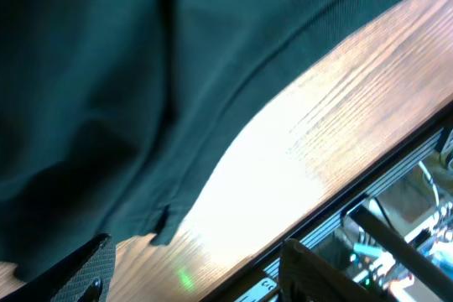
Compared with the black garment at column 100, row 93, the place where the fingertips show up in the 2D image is lower.
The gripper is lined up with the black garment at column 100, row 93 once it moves 0.05 metres left and 0.04 metres up.
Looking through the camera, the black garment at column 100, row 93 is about 0.13 metres away.
